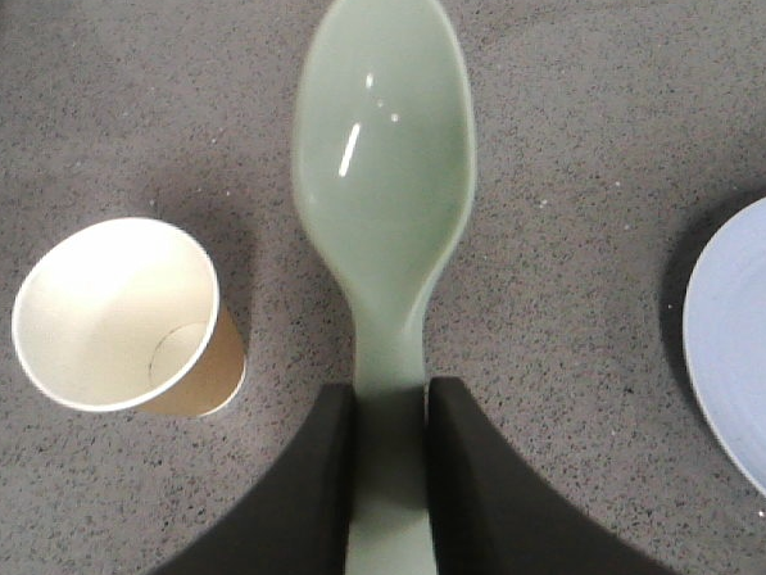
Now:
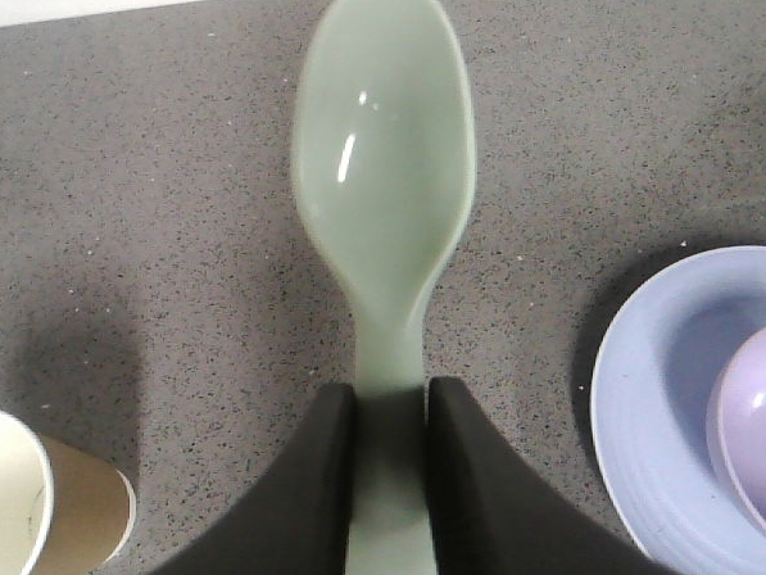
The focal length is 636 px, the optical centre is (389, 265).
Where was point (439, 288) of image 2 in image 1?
[538, 203]
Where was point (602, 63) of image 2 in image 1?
[709, 13]
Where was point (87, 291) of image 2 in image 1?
[210, 175]
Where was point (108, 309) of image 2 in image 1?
[228, 193]
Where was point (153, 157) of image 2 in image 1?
[274, 61]
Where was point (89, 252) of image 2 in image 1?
[213, 140]
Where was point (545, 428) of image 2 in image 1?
[632, 338]
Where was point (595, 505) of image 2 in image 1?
[675, 410]
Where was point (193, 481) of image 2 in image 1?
[299, 350]
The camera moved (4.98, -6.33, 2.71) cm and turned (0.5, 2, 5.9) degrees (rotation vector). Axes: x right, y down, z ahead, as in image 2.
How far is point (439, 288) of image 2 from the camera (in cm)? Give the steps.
In image 1: (538, 203)
Lens distortion: small
With the camera's turn undone = (538, 203) rotated by (-0.5, -2, -5.9) degrees = (508, 195)
Shift in y = 195 - 288 = -93 px
Pixels from centre = 195 - 265 = -70 px
Depth = (focal length * move down - pixels from centre * move ahead) / shift = (636 * (-6.33) - (-70) * 2.71) / (-93) = (-4025.88 - (-189.7)) / (-93) = -3836.18 / (-93) = 41.2 cm
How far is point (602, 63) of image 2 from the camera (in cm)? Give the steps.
In image 1: (709, 13)
Lens distortion: small
With the camera's turn undone = (709, 13) rotated by (-0.5, -2, -5.9) degrees = (654, -6)
Shift in y = -6 - 63 = -69 px
Pixels from centre = -6 - 265 = -271 px
Depth = (focal length * move down - pixels from centre * move ahead) / shift = (636 * (-6.33) - (-271) * 2.71) / (-69) = (-4025.88 - (-734.41)) / (-69) = -3291.47 / (-69) = 47.7 cm
